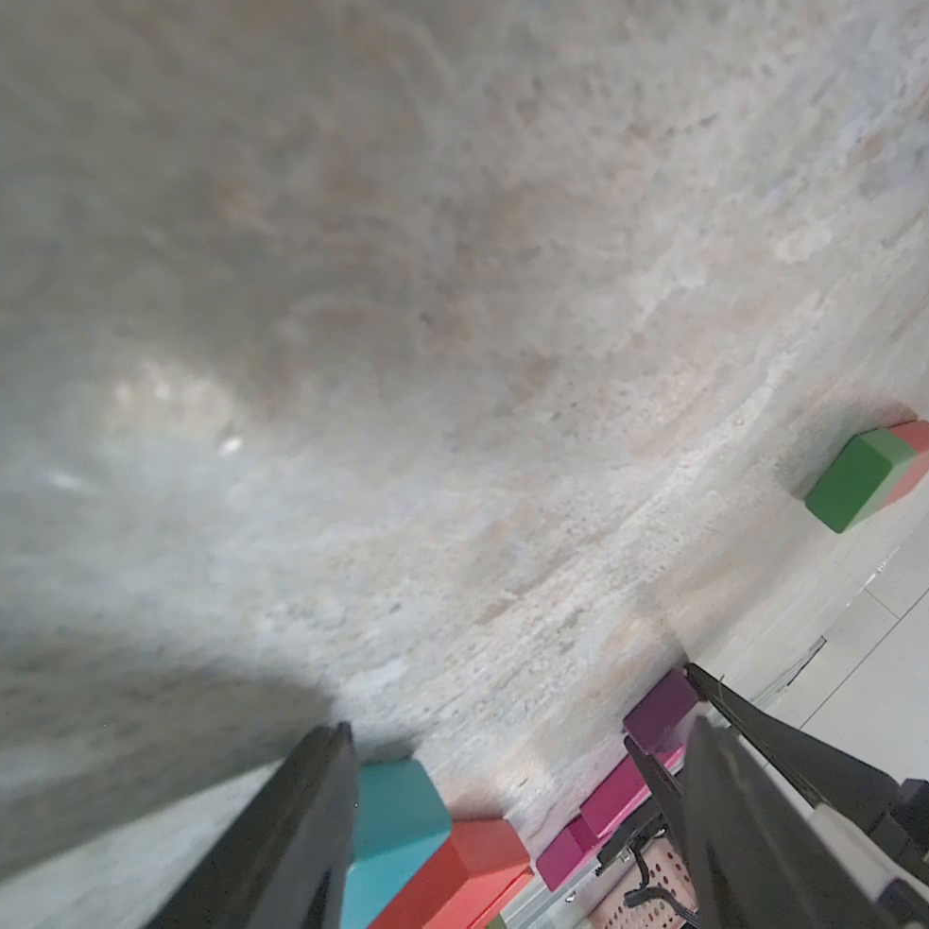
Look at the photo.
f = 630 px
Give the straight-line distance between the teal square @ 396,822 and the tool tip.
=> Around 3.1 centimetres
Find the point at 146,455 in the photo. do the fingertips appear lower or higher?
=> Lower
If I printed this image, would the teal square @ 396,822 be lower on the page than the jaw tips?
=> Yes
